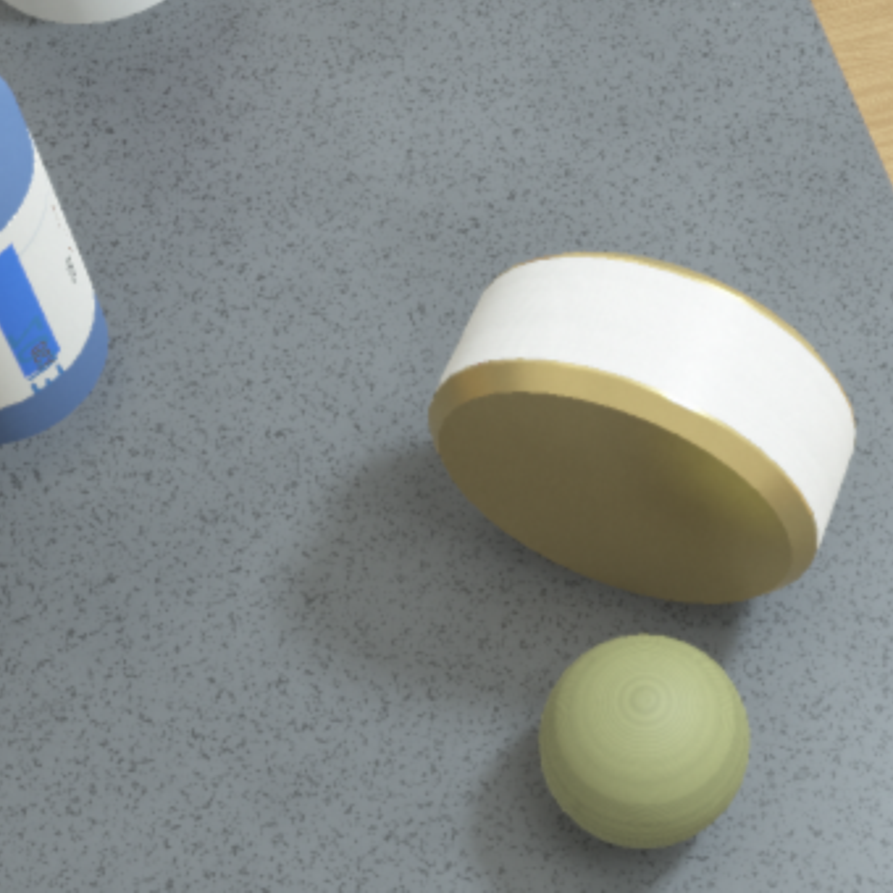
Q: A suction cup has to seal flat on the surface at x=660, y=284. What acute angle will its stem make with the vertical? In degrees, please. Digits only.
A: 1
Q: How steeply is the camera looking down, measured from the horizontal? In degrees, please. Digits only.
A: 60
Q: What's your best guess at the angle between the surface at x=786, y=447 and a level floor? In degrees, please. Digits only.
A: 50
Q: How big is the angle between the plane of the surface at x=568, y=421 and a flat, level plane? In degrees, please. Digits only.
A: 90
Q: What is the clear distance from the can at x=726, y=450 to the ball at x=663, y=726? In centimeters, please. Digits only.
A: 1.7
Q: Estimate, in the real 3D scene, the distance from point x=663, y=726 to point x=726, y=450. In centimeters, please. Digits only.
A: 5.5
